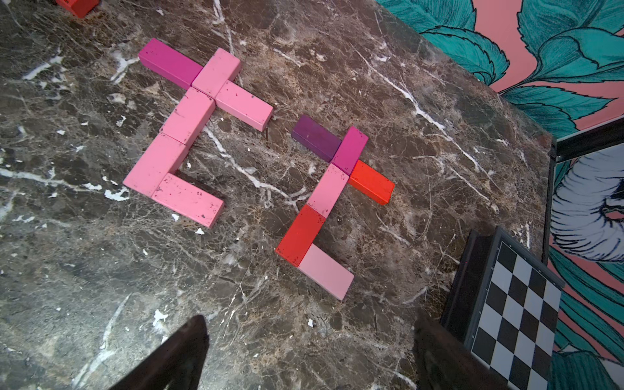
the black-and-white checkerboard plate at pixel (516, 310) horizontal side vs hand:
Right.
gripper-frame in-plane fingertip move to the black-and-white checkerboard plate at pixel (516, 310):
25.9 centimeters right, 15.0 centimeters down.
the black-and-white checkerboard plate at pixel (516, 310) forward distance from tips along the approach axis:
12.8 centimeters.
